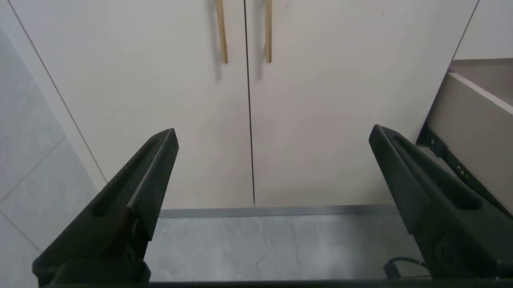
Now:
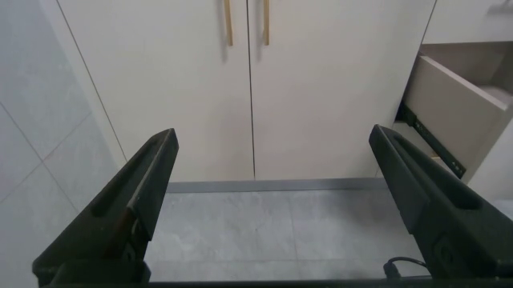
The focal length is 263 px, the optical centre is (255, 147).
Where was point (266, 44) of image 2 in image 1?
[268, 61]
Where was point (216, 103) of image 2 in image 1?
[209, 127]
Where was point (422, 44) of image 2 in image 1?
[453, 59]
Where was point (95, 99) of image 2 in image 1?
[68, 123]
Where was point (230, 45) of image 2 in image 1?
[225, 61]
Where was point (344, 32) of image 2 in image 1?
[361, 46]
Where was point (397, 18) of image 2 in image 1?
[426, 30]
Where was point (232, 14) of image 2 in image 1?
[227, 25]
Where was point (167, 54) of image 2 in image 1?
[149, 71]
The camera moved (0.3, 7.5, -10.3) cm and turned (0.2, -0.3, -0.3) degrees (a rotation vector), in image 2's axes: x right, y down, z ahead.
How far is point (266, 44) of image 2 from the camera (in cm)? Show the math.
Match in image 1: (268, 61)
Lens distortion: small
Corrected for the turn = (268, 61) rotated by (-0.2, 0.3, 0.3) degrees = (270, 62)
Disparity in y = 62 - 44 = 18 px
Pixels from centre = 62 - 147 = -85 px
Depth = (focal length · move down - pixels from centre · move ahead) / disparity = (263 · 7.5 - (-85) · (-10.3)) / 18 = (1972.5 - 875.5) / 18 = 1097 / 18 = 60.9 cm
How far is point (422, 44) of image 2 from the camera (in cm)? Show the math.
Match in image 1: (453, 59)
Lens distortion: small
Corrected for the turn = (453, 59) rotated by (-0.2, 0.3, 0.3) degrees = (455, 61)
Disparity in x = 455 - 422 = 33 px
Pixels from centre = 455 - 255 = 200 px
Depth = (focal length · move right - pixels from centre · move ahead) / disparity = (263 · 0.3 - 200 · (-10.3)) / 33 = (78.9 - (-2060)) / 33 = 2138.9 / 33 = 64.8 cm
